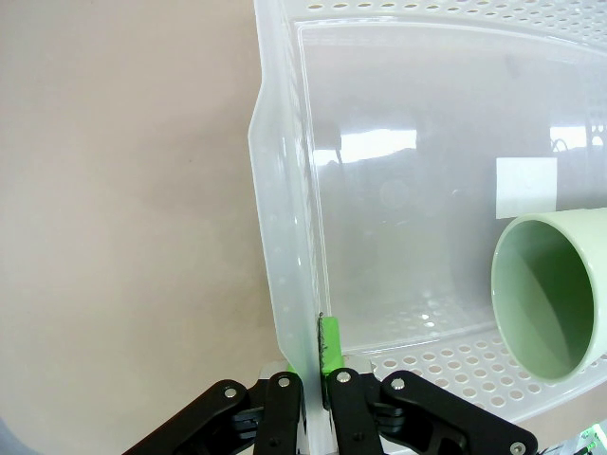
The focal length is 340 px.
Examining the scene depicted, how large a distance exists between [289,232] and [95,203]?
16.7 cm

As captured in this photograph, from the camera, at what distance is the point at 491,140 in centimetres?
17.6

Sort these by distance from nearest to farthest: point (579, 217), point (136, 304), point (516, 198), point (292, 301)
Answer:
1. point (292, 301)
2. point (579, 217)
3. point (516, 198)
4. point (136, 304)

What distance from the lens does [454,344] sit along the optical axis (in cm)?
19.8

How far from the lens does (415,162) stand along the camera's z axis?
0.593 ft

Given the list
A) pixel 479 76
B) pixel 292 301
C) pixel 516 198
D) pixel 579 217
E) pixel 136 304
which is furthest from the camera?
pixel 136 304

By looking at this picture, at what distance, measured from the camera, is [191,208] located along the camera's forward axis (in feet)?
0.644

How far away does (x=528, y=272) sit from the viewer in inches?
7.12

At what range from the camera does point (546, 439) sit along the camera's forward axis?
0.780ft

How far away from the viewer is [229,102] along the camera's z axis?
0.180m

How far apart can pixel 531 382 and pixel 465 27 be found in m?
0.211

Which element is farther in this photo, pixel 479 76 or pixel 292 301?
pixel 479 76

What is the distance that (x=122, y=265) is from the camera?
209mm

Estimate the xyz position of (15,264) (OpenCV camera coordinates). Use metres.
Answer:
(-0.243, 0.028, 0.217)

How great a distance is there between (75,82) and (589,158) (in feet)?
1.165

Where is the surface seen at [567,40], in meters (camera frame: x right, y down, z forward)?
(0.177, -0.129, 0.153)

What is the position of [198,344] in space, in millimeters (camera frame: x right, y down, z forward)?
(-72, 77, 220)

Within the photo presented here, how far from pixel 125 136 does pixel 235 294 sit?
0.120 m

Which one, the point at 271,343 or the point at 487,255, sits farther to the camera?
the point at 271,343

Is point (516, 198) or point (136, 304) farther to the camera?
point (136, 304)

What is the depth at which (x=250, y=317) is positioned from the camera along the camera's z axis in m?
0.212

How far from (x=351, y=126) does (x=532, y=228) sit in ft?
0.407

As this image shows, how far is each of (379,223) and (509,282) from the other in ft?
0.302
